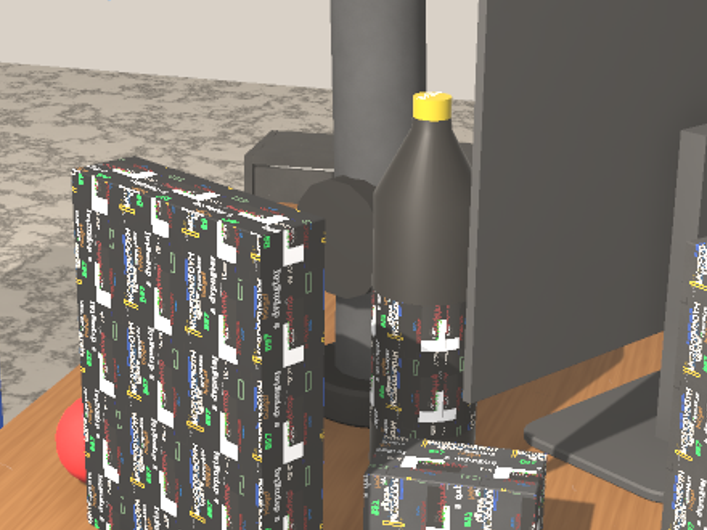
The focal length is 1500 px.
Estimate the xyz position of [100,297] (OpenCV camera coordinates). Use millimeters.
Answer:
(-179, 23, 1064)

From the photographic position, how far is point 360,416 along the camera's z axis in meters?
1.303

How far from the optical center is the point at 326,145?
2381mm

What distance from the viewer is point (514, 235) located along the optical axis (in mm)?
1089

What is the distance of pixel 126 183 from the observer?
3.348ft

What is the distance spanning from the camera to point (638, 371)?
1.435 m

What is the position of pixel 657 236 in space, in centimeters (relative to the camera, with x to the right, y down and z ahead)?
(24.7, -2.3, 120.8)

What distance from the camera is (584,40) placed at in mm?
1084

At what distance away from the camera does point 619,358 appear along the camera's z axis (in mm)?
1464

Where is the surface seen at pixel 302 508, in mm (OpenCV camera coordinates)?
(-34, 163, 1008)

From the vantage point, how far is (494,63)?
1027 mm

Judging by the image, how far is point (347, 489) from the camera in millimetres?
1204
